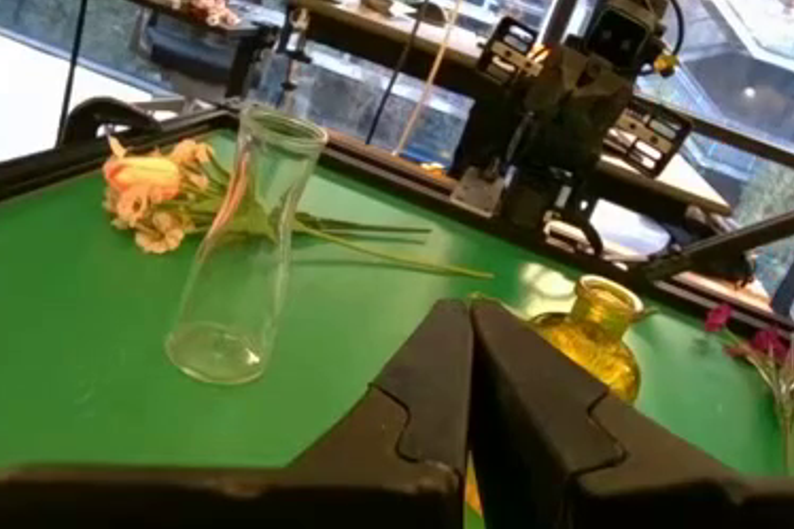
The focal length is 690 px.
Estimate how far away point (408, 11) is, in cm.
124.2
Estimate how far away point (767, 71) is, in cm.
305.4
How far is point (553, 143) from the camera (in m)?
0.717
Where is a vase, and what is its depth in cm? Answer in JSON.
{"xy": [219, 343], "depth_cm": 35.7}
